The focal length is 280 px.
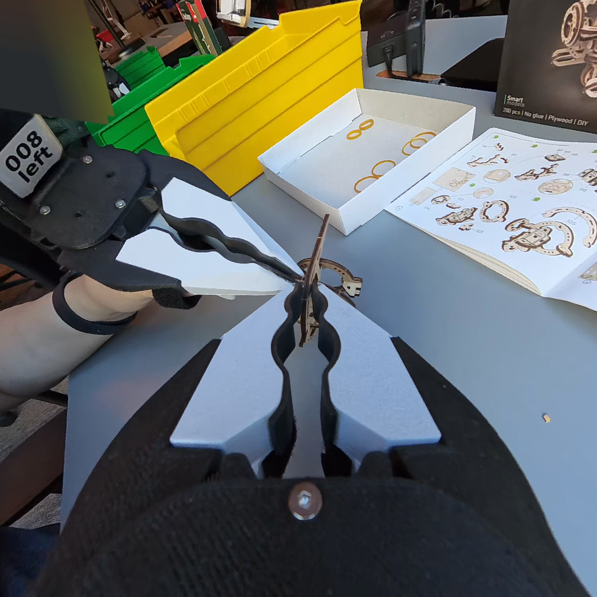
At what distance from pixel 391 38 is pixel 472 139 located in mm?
302

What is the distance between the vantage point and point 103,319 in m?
0.249

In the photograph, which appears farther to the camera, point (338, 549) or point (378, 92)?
point (378, 92)

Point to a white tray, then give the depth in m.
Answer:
(380, 199), 0.269 m

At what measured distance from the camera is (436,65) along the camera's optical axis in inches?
16.02

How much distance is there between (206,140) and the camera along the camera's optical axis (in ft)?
1.144

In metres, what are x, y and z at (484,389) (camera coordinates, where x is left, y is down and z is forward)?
(-0.112, 0.055, 0.159)

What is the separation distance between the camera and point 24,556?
219 millimetres

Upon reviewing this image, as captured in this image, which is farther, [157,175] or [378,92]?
[378,92]

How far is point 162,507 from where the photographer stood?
49 millimetres

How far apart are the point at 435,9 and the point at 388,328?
2.262 meters

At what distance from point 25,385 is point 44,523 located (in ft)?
3.679

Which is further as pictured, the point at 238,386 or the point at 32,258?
the point at 32,258

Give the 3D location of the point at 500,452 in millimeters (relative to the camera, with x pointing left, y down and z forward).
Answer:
(-45, 35, 58)

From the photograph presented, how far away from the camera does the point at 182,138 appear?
33.5 centimetres

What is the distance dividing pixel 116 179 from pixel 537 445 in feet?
0.919

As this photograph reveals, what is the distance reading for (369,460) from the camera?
5.7 centimetres

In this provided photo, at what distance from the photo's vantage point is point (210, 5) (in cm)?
390.5
